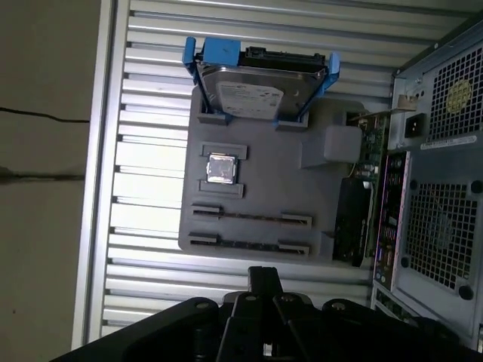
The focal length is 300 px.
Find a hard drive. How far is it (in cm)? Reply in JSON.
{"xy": [257, 83], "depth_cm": 24.6}
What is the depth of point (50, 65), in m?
1.17
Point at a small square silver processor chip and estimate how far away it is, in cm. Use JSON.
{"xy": [222, 165], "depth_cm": 35.8}
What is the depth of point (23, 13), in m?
1.17
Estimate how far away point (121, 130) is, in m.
0.38
